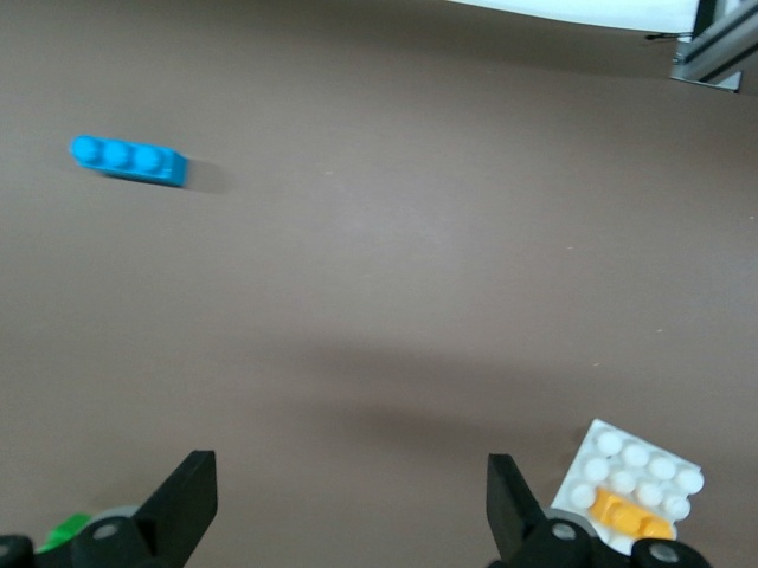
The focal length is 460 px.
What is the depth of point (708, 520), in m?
0.507
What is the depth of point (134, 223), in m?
0.507
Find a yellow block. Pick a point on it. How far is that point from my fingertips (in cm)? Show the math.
Where the fingertips would meet: at (353, 462), depth ≈ 16.4 cm
Yellow block: at (628, 511), depth ≈ 46.6 cm
Ahead = object depth - fingertip depth = 46.6 - 16.4 = 30.2 cm
Right of the fingertips ≈ 26.2 cm
Down from the fingertips ≈ 16.6 cm
Straight-line distance = √(ahead² + right² + down²) = √(30.2² + 26.2² + 16.6²) = 43.3 cm
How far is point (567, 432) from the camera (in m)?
0.507
